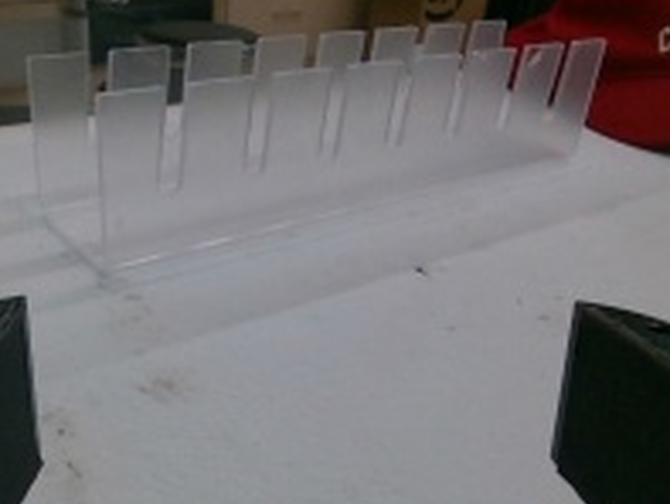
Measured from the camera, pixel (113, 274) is 10.8 in away.
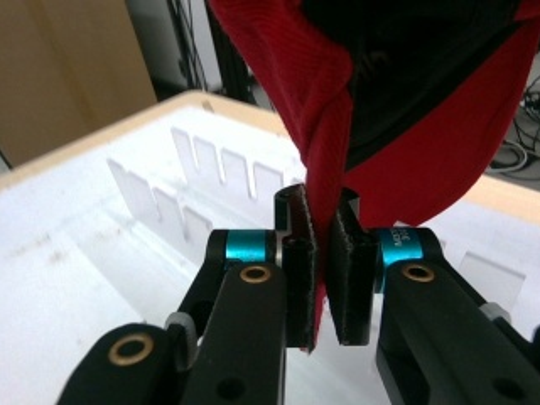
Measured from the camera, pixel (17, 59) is 59.8 in away.
